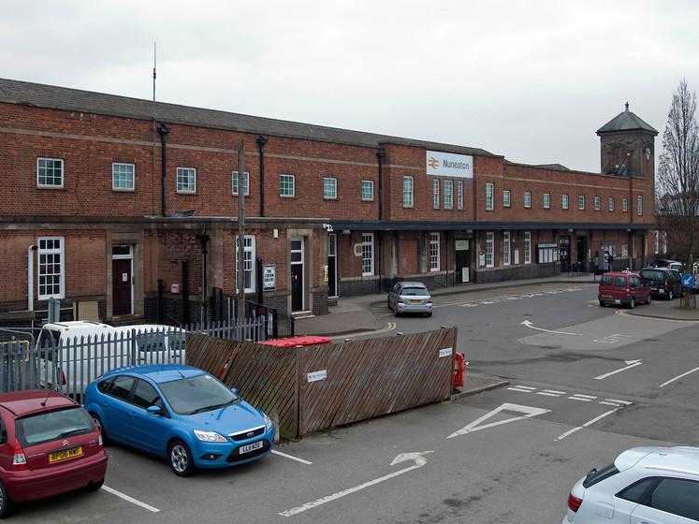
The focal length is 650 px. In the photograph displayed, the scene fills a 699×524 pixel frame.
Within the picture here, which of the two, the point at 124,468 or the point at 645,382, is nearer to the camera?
the point at 124,468

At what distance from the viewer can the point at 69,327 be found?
14.9 metres

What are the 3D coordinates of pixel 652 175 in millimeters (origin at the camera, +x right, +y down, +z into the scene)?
(29649, -8466, 63248)

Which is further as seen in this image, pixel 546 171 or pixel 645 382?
pixel 546 171

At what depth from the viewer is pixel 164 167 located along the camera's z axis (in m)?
27.1

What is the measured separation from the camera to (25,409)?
8.54 metres

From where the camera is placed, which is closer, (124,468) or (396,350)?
(124,468)

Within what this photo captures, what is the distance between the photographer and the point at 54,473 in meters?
8.13

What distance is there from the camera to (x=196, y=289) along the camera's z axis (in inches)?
932

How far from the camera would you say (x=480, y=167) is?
44.1m

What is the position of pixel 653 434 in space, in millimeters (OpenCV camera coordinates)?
(5684, 3226, 12087)

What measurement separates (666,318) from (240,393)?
76.3 feet

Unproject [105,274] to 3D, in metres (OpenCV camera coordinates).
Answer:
(-9.21, 0.48, 24.79)

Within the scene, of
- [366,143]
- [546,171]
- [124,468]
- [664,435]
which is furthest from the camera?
[546,171]

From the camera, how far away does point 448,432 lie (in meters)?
12.2

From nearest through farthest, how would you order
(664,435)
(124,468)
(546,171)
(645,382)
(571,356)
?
(124,468)
(664,435)
(645,382)
(571,356)
(546,171)

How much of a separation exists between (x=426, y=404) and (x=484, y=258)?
32013mm

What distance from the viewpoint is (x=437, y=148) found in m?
41.6

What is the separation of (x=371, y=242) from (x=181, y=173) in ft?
42.6

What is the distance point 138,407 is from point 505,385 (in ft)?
30.9

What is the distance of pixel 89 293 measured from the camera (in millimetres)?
24301

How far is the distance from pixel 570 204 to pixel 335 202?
1044 inches

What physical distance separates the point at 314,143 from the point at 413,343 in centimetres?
2177
